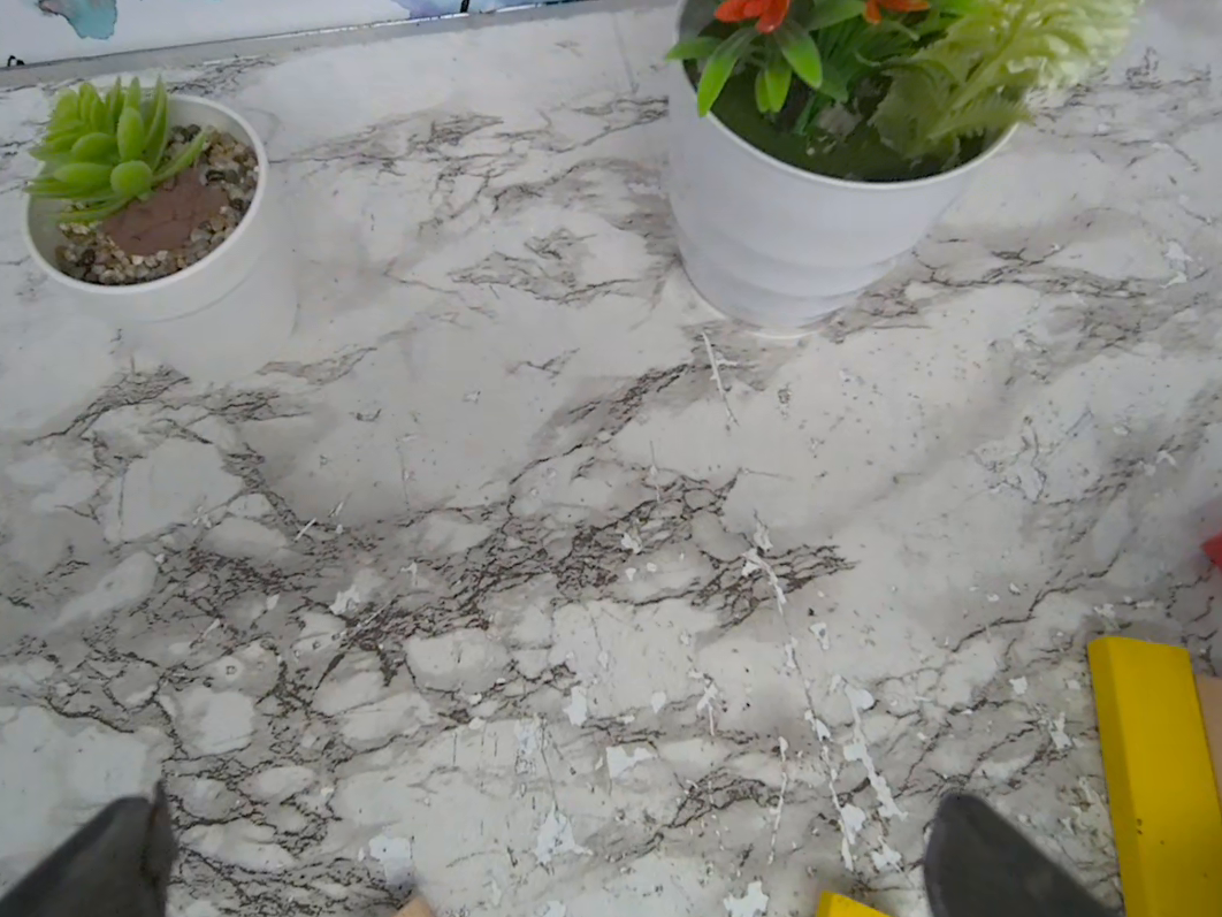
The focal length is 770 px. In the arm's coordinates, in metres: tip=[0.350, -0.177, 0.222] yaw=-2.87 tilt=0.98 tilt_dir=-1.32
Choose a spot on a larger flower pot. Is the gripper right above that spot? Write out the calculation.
Larger flower pot: at (785, 238)
Where the gripper would land: (515, 843)
Error right in the image: about 0.100 m
Error up in the image: about 0.187 m
Image right, in the arm's axes = (cos(yaw), sin(yaw)) = (cos(-2.87), sin(-2.87)) = (-0.963, -0.268)
Image up, in the arm's axes = (-sin(yaw), cos(yaw)) = (0.268, -0.963)
Move = error right * image right + error up * image up = 0.100 * (-0.963, -0.268) + 0.187 * (0.268, -0.963) = (-0.046, -0.207) m
Target = tip + move = (0.350, -0.177) + (-0.046, -0.207) = (0.304, -0.384) m
Distance to move = sqrt((-0.046)^2 + (-0.207)^2) = 0.212 m
Lined up (within 0.02 m)? 0.212 >= 0.02, so no
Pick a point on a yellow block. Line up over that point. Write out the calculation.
Yellow block: at (1168, 823)
Where the gripper would land: (515, 843)
Error right in the image: about 0.230 m
Error up in the image: about 0.006 m
Image right, in the arm's axes = (cos(yaw), sin(yaw)) = (cos(-2.87), sin(-2.87)) = (-0.963, -0.268)
Image up, in the arm's axes = (-sin(yaw), cos(yaw)) = (0.268, -0.963)
Move = error right * image right + error up * image up = 0.230 * (-0.963, -0.268) + 0.006 * (0.268, -0.963) = (-0.220, -0.067) m
Target = tip + move = (0.350, -0.177) + (-0.220, -0.067) = (0.130, -0.244) m
Distance to move = sqrt((-0.220)^2 + (-0.067)^2) = 0.230 m
Already lined up (within 0.02 m)? 0.230 >= 0.02, so no
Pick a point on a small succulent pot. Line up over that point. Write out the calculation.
Small succulent pot: at (209, 320)
Where the gripper would land: (515, 843)
Error right in the image: about -0.124 m
Error up in the image: about 0.170 m
Image right, in the arm's axes = (cos(yaw), sin(yaw)) = (cos(-2.87), sin(-2.87)) = (-0.963, -0.268)
Image up, in the arm's axes = (-sin(yaw), cos(yaw)) = (0.268, -0.963)
Move = error right * image right + error up * image up = -0.124 * (-0.963, -0.268) + 0.170 * (0.268, -0.963) = (0.165, -0.130) m
Target = tip + move = (0.350, -0.177) + (0.165, -0.130) = (0.515, -0.307) m
Distance to move = sqrt(0.165^2 + (-0.130)^2) = 0.210 m
Already lined up (within 0.02 m)? 0.210 >= 0.02, so no
